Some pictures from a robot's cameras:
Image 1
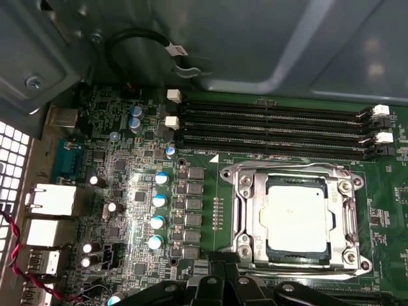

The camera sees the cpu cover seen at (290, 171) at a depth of 178mm.
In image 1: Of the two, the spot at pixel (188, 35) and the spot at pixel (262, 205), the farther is the spot at pixel (262, 205).
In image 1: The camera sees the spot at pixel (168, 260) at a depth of 163mm.
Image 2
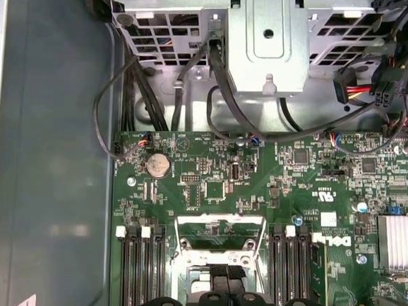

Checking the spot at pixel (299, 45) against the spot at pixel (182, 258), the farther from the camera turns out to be the spot at pixel (182, 258).
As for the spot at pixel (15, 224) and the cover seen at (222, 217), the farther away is the cover seen at (222, 217).
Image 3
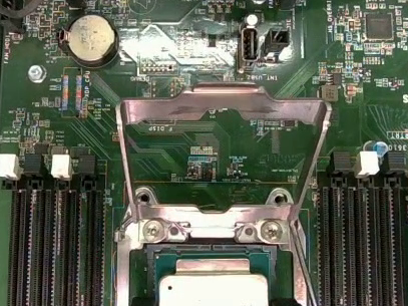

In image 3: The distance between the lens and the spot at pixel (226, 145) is 166mm.
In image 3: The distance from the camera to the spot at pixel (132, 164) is 162mm.
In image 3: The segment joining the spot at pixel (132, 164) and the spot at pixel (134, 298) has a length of 52mm.
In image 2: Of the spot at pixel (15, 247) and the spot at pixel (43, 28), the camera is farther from the spot at pixel (43, 28).
